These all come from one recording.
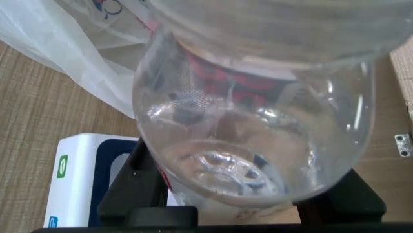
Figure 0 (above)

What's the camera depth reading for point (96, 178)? 15.6 cm
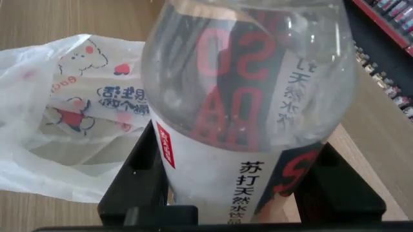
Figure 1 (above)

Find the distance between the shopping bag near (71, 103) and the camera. 34.4 cm
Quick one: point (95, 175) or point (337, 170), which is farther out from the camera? point (95, 175)
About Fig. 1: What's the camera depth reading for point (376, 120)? 22.5 cm
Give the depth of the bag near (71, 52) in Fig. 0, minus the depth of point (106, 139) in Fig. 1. -18.8 cm
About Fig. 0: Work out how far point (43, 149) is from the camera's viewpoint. 18.2 cm
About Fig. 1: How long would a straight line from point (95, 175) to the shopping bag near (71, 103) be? 13.5 cm
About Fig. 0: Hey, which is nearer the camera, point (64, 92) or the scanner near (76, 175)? the scanner near (76, 175)
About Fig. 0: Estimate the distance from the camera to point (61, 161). 17.2 cm
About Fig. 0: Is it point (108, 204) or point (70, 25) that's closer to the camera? point (108, 204)
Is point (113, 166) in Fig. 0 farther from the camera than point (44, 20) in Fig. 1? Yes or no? no
